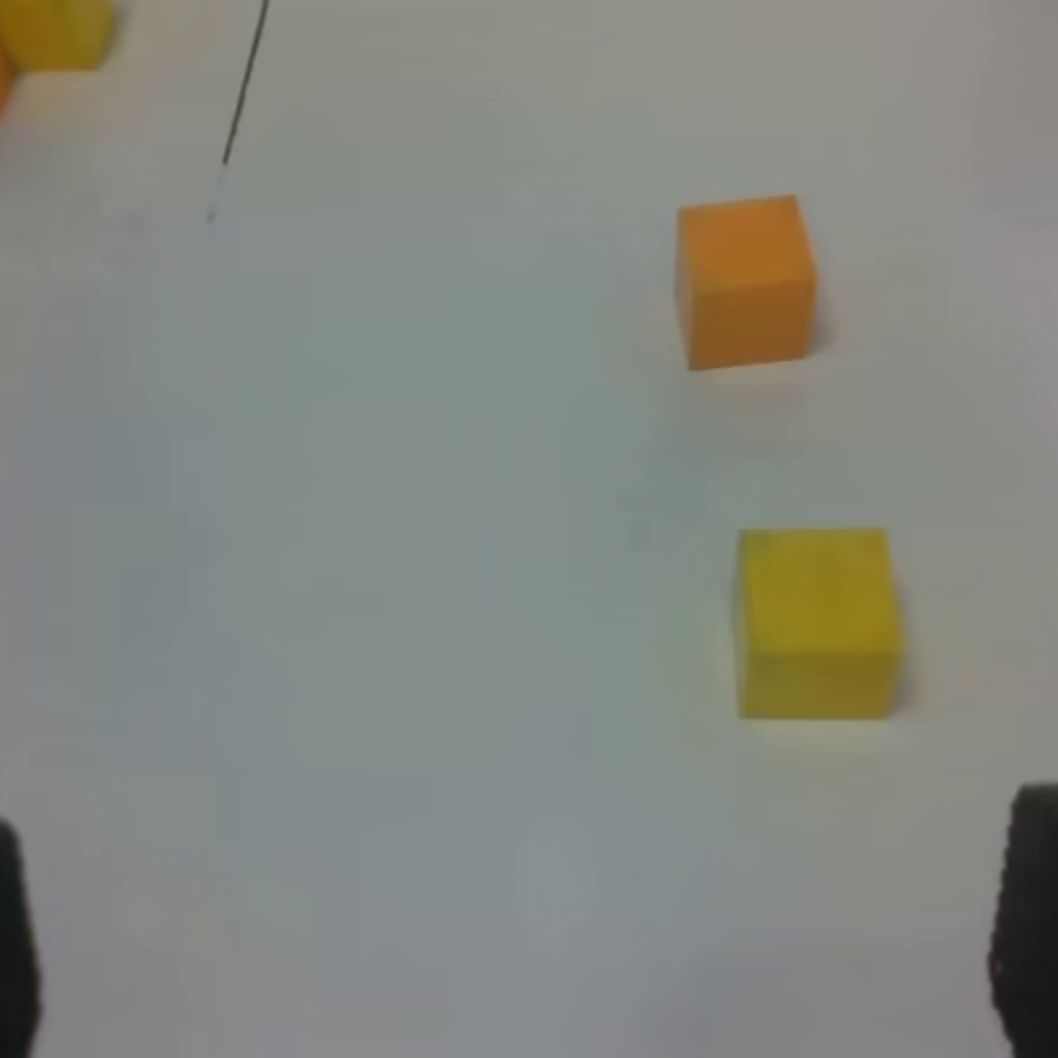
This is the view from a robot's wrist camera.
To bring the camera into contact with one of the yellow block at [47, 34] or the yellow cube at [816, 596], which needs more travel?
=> the yellow block
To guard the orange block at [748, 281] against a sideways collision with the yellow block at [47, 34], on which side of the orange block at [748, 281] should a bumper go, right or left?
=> left
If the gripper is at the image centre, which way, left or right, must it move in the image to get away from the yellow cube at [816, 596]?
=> left
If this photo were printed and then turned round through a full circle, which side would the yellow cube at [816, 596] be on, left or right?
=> right
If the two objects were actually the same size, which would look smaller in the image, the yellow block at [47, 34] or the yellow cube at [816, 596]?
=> the yellow block
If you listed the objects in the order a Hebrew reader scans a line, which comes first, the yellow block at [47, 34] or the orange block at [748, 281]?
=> the orange block
